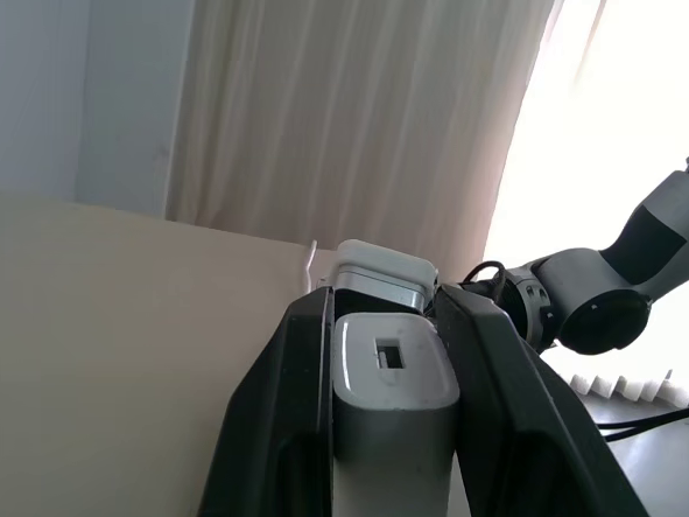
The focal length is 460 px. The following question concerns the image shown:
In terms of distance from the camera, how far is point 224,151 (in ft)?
4.06

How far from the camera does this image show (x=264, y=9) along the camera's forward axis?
1172 millimetres

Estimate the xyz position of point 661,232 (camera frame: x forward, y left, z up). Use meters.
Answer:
(0.313, -0.218, 0.018)

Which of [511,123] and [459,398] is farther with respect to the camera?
[511,123]

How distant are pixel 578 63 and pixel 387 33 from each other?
581mm

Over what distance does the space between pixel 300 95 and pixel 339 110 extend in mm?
113

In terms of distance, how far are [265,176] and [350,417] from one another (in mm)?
1236

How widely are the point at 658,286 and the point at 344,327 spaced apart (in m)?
0.32

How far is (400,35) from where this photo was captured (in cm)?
120.8

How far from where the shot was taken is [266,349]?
0.07m

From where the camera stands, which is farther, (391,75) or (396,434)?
(391,75)

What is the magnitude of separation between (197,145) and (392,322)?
1258mm

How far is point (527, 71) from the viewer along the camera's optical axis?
1.27 metres

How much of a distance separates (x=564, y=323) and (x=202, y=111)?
1123 millimetres

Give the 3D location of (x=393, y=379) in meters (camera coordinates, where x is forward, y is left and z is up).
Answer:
(0.075, -0.008, -0.020)

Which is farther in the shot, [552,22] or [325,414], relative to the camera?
[552,22]

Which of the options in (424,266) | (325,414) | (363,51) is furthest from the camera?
(363,51)

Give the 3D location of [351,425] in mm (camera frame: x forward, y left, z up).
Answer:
(70, -1, -26)

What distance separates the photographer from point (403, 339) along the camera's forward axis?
86 millimetres

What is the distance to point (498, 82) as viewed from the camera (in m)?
1.26

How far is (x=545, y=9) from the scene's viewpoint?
4.034 ft

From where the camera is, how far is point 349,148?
1266 mm

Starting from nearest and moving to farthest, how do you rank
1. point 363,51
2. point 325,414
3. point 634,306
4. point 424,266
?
point 325,414 → point 424,266 → point 634,306 → point 363,51
